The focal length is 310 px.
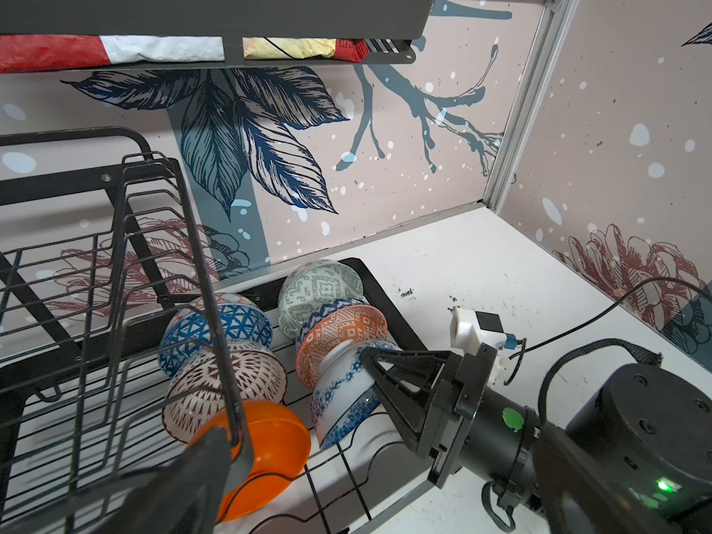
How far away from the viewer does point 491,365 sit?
0.719 ft

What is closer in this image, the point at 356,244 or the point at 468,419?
the point at 468,419

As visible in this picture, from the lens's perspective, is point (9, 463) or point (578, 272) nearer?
point (9, 463)

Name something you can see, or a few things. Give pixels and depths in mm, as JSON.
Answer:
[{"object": "black-white radial bowl", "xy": [257, 371], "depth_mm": 331}, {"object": "blue-white floral bowl", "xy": [345, 403], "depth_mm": 266}, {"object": "orange-white patterned bowl", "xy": [340, 333], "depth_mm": 347}, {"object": "dark blue geometric bowl", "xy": [245, 324], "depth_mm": 358}, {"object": "plain orange bowl", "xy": [273, 447], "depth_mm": 308}, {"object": "grey-green patterned bowl", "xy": [319, 289], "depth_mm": 424}]

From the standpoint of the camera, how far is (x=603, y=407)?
6.13 inches

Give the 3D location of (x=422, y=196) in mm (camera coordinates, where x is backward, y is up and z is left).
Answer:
(-692, 148, -151)

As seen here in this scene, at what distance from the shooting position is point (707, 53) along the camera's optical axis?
394mm

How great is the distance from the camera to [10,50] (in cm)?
20.9

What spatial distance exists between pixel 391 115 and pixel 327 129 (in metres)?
0.12

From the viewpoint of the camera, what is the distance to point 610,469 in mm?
150

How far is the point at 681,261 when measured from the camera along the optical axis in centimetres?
48.7

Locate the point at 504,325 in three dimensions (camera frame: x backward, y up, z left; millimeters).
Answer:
(-487, -87, -240)

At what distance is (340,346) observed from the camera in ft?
1.03

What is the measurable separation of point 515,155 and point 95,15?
73.8 centimetres

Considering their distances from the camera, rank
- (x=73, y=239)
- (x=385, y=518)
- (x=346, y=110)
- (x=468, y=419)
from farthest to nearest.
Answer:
(x=346, y=110), (x=73, y=239), (x=385, y=518), (x=468, y=419)

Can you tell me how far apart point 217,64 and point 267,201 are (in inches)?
10.76

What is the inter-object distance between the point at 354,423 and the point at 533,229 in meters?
0.64

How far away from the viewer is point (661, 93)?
1.473 feet
